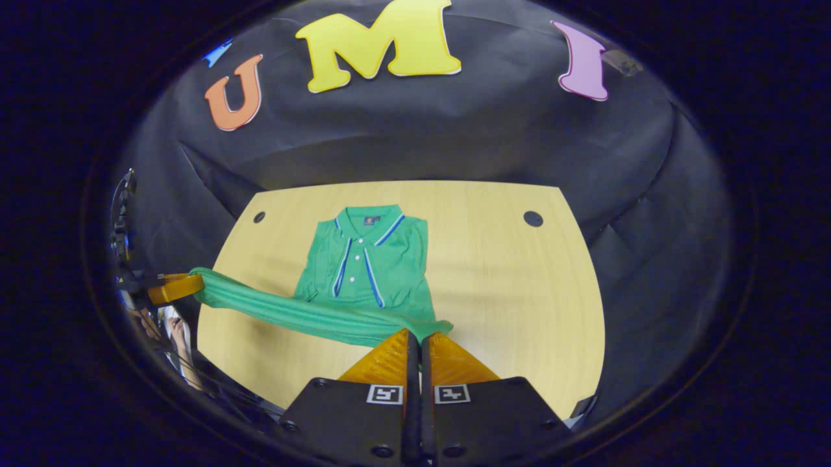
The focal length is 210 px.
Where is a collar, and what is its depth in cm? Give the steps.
Pixel: (391, 215)
Endpoints: (339, 227), (398, 224)
Size in pixels = √((398 - 339)² + (227 - 224)²) = 59 px
True size ≈ 15.0 cm
Distance = focal length · true size / size in pixels = 210 · 15.0 / 59 = 53.4 cm
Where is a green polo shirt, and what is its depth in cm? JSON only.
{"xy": [361, 292], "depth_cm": 39.2}
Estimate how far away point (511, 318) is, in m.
0.339
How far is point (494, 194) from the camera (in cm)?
54.5
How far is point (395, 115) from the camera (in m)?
0.400
